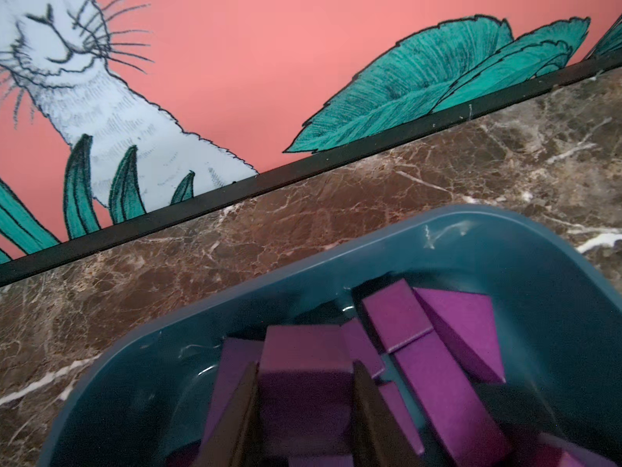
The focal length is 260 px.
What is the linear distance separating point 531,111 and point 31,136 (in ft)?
1.34

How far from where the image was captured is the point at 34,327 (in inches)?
7.69

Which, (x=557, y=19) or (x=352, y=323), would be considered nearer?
(x=352, y=323)

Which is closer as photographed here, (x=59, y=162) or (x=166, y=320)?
(x=166, y=320)

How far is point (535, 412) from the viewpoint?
0.15 meters

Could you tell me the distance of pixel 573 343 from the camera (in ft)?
0.43

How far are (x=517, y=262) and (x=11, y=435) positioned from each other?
1.046 ft

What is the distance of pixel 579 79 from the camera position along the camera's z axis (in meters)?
0.26

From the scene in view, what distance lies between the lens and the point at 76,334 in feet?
0.62

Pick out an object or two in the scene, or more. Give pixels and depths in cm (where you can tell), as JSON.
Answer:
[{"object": "bin wall", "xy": [343, 266], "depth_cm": 13.7}, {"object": "purple brick", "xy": [303, 352]}]

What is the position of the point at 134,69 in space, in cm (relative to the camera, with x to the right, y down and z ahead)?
(-11.5, -10.0, 16.6)

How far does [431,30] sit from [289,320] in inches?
9.67

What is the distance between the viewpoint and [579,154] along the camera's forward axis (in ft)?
0.73

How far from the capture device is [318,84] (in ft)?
0.72

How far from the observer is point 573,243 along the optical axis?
191mm

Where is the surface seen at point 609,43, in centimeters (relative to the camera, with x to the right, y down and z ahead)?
(34.6, -20.6, 30.4)

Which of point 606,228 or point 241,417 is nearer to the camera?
point 241,417

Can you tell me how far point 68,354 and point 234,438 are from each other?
0.655ft
